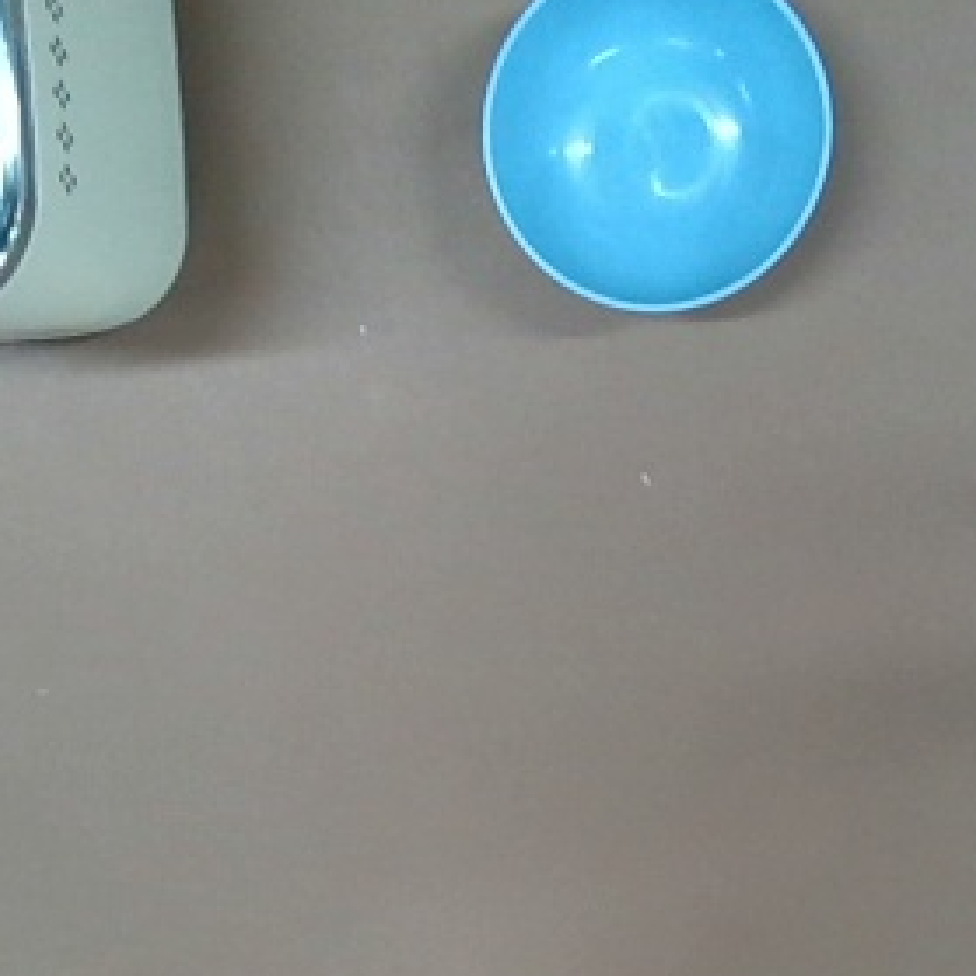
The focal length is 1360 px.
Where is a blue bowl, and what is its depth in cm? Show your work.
Position in the image: (655, 131)
Opposite edges: (484, 129), (830, 129)
Span in the image = 830 − 484 = 346 px
Actual span ≈ 13.6 cm
Depth = focal length × actual span / span in the image = 1360 × 13.6 / 346 = 53.5 cm
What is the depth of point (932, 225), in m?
0.57
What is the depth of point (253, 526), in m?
0.61
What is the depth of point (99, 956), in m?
0.66
